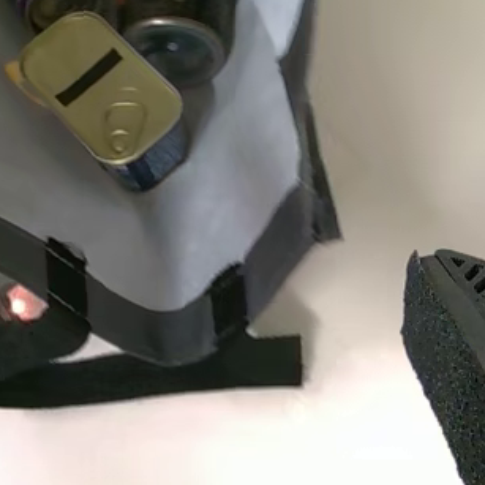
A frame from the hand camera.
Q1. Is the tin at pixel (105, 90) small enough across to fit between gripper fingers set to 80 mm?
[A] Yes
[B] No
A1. A

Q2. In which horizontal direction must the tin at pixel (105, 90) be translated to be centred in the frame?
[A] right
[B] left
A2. A

